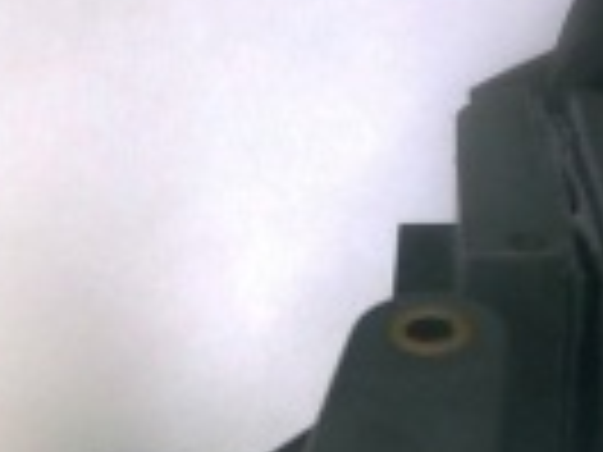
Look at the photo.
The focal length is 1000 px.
Q1. which one is more distant point (559, 294) or point (134, 89)
Tell me briefly.
A1. Point (134, 89) is more distant.

Q2. distance from camera to point (363, 230)? Report lengths in inches. A rough figure will do. Tell me briefly.
A2. 6 inches or so.

Q3. Checking: how far is point (253, 431) from my camera right now? Report lengths in inches. A rough figure will do. Tell me briefly.
A3. Its depth is about 6 inches.

Q4. Camera-wise, point (550, 216) or point (390, 216), which is closer? Tell me briefly.
A4. That would be point (550, 216).

